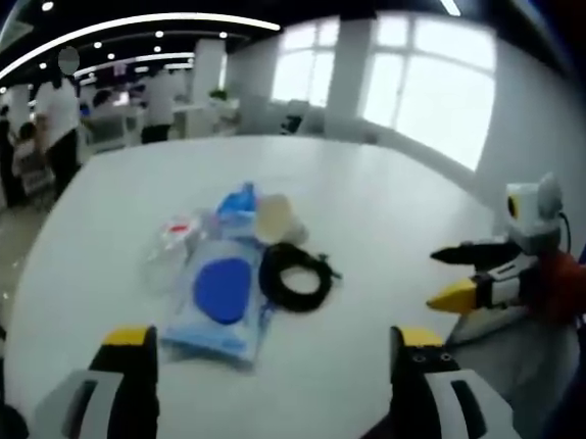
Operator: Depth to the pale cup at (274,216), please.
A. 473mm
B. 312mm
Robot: B
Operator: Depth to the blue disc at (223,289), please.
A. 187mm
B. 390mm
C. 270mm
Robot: C
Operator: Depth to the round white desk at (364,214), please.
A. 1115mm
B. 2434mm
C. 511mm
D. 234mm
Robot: C
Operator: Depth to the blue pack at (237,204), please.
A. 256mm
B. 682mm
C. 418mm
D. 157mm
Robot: C
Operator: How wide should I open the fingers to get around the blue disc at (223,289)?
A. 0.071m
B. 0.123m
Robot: A
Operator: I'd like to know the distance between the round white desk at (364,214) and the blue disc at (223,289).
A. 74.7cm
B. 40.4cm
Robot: B
